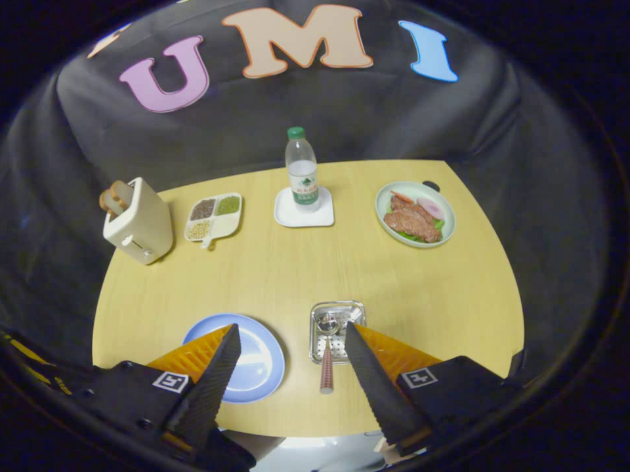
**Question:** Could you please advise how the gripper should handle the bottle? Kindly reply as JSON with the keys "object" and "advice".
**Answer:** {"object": "bottle", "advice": "Please grip it gently around the body, keep it upright, and avoid squeezing hard, as the plastic may deform."}

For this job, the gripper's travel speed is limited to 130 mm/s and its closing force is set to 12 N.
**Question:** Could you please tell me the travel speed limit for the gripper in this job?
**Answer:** The gripper's travel speed is limited to 130 mm/s.

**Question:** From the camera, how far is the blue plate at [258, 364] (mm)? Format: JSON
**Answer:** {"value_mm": 304}

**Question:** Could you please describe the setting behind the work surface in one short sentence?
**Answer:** Dark fabric hangs behind the work surface, with large colourful letters on it.

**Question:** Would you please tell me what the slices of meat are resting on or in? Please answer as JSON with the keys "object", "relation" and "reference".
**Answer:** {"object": "slices of meat", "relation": "in", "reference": "round pale dish"}

